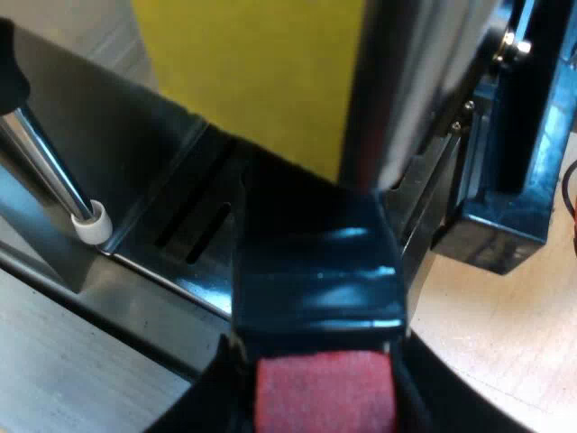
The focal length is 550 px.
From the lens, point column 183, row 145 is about 268 millimetres away.
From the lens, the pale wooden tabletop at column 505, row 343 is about 286 millimetres away.
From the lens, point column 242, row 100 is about 62 millimetres away.
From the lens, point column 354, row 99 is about 53 millimetres away.
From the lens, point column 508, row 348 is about 285 millimetres away.
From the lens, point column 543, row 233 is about 111 millimetres away.
